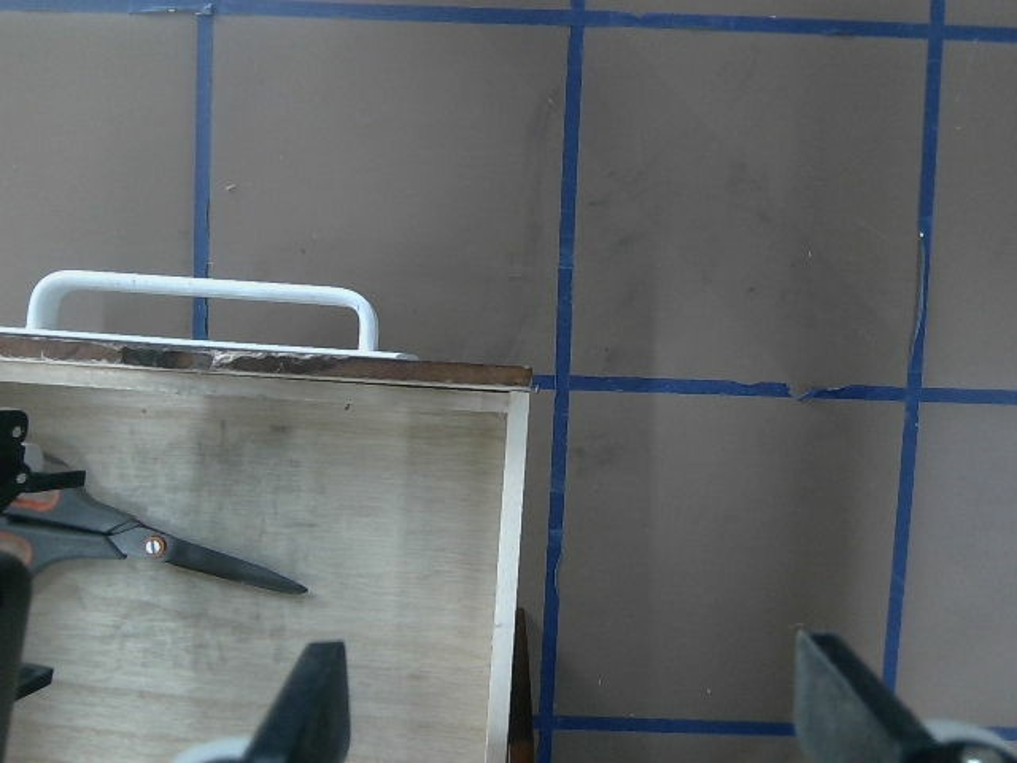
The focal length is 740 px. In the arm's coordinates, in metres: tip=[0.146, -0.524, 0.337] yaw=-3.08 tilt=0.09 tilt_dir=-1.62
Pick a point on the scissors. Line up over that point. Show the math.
Scissors: at (51, 525)
Spot straight below the gripper: (530, 460)
Gap right in the picture ≈ -0.246 m
Gap up in the picture ≈ -0.013 m
Picture right, in the arm's axes = (cos(yaw), sin(yaw)) = (cos(-3.08), sin(-3.08)) = (-0.998, -0.062)
Picture up, in the arm's axes = (-sin(yaw), cos(yaw)) = (0.062, -0.998)
Move = gap right * picture right + gap up * picture up = -0.246 * (-0.998, -0.062) + (-0.013) * (0.062, -0.998) = (0.245, 0.028) m
Goal = tip + move = (0.146, -0.524) + (0.245, 0.028) = (0.391, -0.496) m
Distance to move = sqrt(0.245^2 + 0.028^2) = 0.247 m
Lined up to begin with (within 0.02 m)? 0.247 >= 0.02, so no
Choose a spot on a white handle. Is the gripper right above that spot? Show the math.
White handle: at (58, 285)
Spot straight below the gripper: (530, 460)
Gap right in the picture ≈ -0.226 m
Gap up in the picture ≈ 0.106 m
Picture right, in the arm's axes = (cos(yaw), sin(yaw)) = (cos(-3.08), sin(-3.08)) = (-0.998, -0.062)
Picture up, in the arm's axes = (-sin(yaw), cos(yaw)) = (0.062, -0.998)
Move = gap right * picture right + gap up * picture up = -0.226 * (-0.998, -0.062) + 0.106 * (0.062, -0.998) = (0.232, -0.092) m
Goal = tip + move = (0.146, -0.524) + (0.232, -0.092) = (0.378, -0.616) m
Distance to move = sqrt(0.232^2 + (-0.092)^2) = 0.250 m
Lined up (within 0.02 m)? 0.250 >= 0.02, so no
